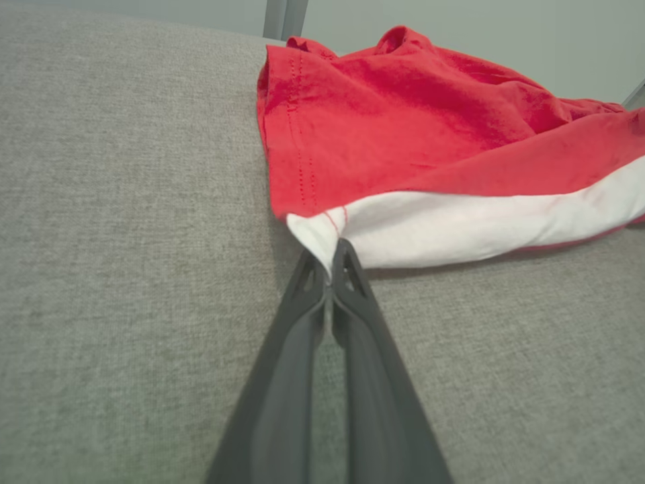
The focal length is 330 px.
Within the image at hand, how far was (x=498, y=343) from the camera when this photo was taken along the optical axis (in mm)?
119

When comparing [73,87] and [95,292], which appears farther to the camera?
[73,87]

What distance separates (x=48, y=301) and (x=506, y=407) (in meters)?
0.141

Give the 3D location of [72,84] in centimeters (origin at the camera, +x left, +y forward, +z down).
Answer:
(11.9, 14.6, -7.5)

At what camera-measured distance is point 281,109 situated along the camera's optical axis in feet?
0.527

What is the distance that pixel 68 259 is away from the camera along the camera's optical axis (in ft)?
0.311

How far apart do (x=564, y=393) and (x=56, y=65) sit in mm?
265

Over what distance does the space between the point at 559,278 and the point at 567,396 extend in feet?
0.189

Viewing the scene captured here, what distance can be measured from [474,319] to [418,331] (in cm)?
2.5

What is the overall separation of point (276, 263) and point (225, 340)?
31 millimetres

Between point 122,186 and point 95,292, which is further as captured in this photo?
point 122,186

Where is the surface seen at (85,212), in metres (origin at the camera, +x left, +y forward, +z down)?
(0.079, 0.105, -0.010)

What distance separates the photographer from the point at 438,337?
4.47 inches

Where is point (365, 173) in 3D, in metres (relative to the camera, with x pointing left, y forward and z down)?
(-0.019, 0.147, -0.031)

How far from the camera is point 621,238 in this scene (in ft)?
0.634

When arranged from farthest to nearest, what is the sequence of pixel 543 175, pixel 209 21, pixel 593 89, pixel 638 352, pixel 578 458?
pixel 593 89 → pixel 209 21 → pixel 543 175 → pixel 638 352 → pixel 578 458

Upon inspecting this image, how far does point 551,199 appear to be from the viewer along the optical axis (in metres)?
0.163

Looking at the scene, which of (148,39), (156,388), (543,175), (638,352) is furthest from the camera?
(148,39)

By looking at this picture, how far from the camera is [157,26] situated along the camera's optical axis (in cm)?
22.3

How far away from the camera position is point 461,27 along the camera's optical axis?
0.619 meters

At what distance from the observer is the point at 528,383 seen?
113mm

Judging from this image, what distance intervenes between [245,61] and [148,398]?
209 mm

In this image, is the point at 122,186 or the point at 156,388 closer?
the point at 156,388
